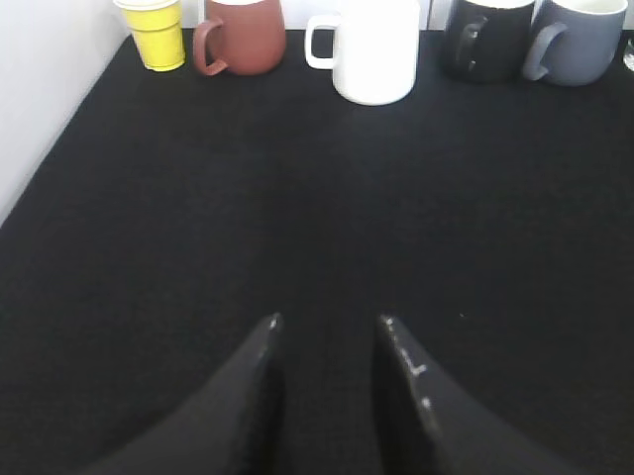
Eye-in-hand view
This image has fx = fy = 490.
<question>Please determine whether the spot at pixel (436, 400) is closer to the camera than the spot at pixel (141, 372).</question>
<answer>Yes</answer>
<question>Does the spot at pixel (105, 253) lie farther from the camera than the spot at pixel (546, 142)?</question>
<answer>No</answer>
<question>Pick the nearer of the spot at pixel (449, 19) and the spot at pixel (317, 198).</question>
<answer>The spot at pixel (317, 198)</answer>
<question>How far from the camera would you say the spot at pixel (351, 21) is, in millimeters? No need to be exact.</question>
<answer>Approx. 478 millimeters</answer>
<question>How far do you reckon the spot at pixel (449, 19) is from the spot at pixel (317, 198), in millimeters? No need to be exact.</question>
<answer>Approx. 277 millimeters</answer>
